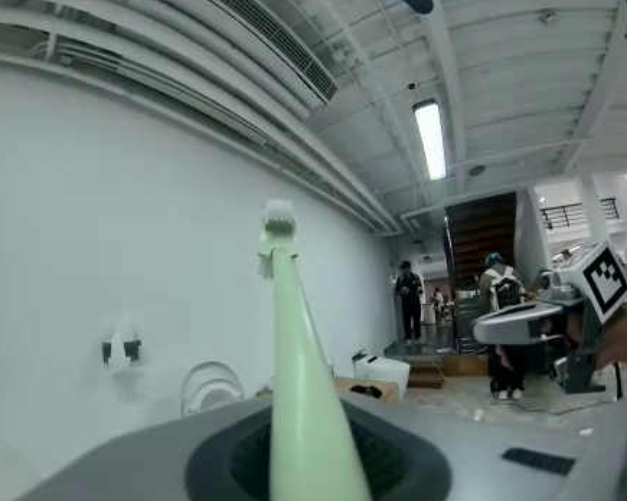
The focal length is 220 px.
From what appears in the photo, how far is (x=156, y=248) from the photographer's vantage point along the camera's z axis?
1.025 metres

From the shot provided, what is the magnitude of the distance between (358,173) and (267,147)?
4.548 ft

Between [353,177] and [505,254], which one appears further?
[505,254]

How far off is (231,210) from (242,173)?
380mm

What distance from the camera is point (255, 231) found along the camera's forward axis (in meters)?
1.676

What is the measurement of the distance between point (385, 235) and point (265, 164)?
2921 mm

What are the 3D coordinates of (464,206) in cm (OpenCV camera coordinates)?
(269.7, -86.2, 352.5)

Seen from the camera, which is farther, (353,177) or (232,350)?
(353,177)

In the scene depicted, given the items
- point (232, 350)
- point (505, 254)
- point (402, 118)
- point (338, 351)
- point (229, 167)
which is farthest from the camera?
point (505, 254)

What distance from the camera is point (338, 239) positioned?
285.2cm

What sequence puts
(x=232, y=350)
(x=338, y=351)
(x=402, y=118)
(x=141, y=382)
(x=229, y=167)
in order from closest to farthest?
(x=141, y=382) → (x=232, y=350) → (x=229, y=167) → (x=402, y=118) → (x=338, y=351)

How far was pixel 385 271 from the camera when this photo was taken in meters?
4.487

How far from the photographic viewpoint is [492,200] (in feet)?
10.926

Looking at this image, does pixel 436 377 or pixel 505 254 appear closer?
pixel 436 377

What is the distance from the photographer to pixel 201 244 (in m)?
1.261

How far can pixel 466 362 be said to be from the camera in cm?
260.9

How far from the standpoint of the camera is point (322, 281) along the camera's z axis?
2299 mm

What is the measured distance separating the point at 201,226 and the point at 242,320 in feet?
2.211

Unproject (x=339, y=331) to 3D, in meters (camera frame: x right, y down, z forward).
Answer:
(0.304, 0.929, 2.371)

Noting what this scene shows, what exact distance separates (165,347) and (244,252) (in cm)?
82.1

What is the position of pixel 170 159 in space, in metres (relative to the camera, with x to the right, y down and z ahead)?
(-0.874, -0.600, 1.194)

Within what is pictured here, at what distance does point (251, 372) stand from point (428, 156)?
2446 mm

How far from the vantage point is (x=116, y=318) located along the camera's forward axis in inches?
30.18
